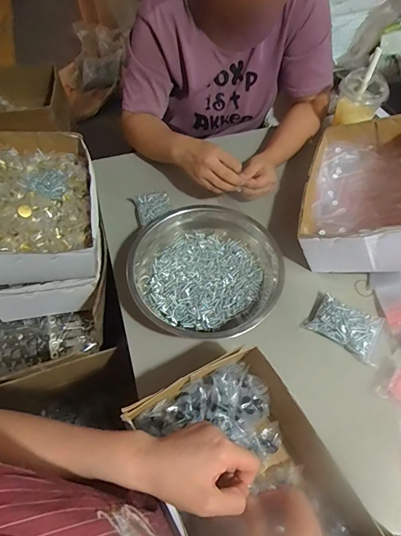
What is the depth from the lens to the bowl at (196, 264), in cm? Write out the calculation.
Edges: (125, 272), (285, 272)
True span across the line of sight ~ 27.7 cm
Span in pixels = 285 - 125 = 160 px
Focal length ~ 370 px
Depth = focal length * true span / span in pixels = 370 * 27.7 / 160 = 64.1 cm
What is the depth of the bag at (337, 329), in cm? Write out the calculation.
Edges: (301, 322), (375, 365)
True span across the line of sight ~ 14.3 cm
Span in pixels = sqrt((375 - 301)**2 + (365 - 322)**2) = 86 px
Depth = focal length * true span / span in pixels = 370 * 14.3 / 86 = 61.5 cm
